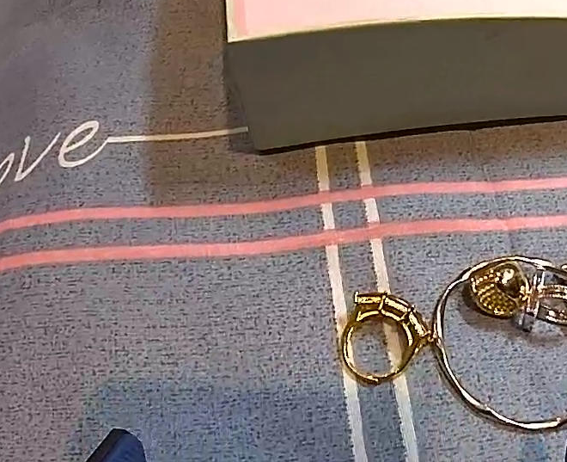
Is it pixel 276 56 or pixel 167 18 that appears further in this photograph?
pixel 167 18

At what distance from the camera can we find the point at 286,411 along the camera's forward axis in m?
0.13

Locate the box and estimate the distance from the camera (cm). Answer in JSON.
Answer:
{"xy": [493, 61], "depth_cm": 14.2}

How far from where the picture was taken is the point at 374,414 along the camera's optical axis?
13.1 cm

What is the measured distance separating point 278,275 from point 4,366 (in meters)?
0.09

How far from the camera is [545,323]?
139 mm

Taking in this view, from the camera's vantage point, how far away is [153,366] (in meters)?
0.14

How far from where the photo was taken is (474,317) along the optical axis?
14.1 cm

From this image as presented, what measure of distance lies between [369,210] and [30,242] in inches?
4.38

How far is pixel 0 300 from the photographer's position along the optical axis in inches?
6.05

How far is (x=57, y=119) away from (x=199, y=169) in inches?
2.57

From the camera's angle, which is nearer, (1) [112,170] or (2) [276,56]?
(2) [276,56]

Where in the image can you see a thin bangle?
(528, 345)

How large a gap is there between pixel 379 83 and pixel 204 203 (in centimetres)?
6.5

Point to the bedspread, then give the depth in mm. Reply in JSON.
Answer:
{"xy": [98, 301], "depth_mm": 151}

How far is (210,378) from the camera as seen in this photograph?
13.9 centimetres

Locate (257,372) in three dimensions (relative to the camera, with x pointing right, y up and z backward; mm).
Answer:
(-8, -38, -139)

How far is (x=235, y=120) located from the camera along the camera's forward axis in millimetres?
180

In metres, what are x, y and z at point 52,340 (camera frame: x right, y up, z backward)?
(-0.070, -0.031, -0.146)

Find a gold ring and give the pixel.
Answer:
(377, 341)

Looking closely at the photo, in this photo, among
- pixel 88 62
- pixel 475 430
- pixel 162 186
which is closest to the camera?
pixel 475 430
